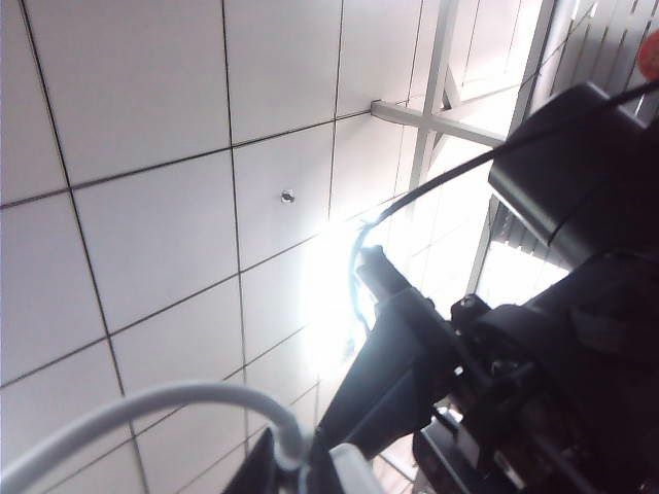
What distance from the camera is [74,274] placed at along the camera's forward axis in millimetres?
1430

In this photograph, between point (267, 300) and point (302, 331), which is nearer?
point (267, 300)

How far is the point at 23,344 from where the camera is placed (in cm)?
140.6

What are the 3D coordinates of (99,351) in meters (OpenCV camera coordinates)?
(-0.820, 0.354, 1.613)

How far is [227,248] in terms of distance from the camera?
6.049 ft

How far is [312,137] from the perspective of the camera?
193.3 cm

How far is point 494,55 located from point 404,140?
0.777 metres

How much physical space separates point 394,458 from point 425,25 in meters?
2.581

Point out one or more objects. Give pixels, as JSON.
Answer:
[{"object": "cable", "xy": [154, 404]}]

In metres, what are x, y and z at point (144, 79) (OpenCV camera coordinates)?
(-0.552, -0.481, 1.340)

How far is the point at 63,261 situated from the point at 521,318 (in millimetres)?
1516

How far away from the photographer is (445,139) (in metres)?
2.138

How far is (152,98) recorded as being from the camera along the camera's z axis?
1.380 m

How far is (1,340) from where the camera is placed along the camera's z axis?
4.444 ft

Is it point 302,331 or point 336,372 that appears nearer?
point 302,331

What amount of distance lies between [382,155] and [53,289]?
5.079 feet

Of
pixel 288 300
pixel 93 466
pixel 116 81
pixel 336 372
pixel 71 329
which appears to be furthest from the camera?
pixel 336 372

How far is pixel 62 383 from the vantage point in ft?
5.116
